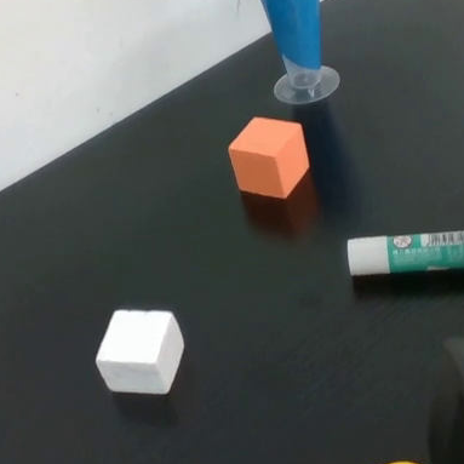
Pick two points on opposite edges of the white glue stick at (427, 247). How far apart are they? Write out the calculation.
Actual size ~ 2.0 cm
Edge pixels: (426, 233), (429, 271)
Apparent size = sqrt((429 - 426)**2 + (271 - 233)**2) = 38 px
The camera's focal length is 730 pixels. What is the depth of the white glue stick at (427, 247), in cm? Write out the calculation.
Distance from the camera = focal length * actual size / apparent size = 730 * 2.0 / 38 = 38.4 cm
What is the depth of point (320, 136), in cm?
54.7
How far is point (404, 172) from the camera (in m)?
0.487
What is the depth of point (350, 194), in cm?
48.3
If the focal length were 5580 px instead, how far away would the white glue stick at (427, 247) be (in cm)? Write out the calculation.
Distance from the camera = focal length * actual size / apparent size = 5580 * 2.0 / 38 = 293.7 cm
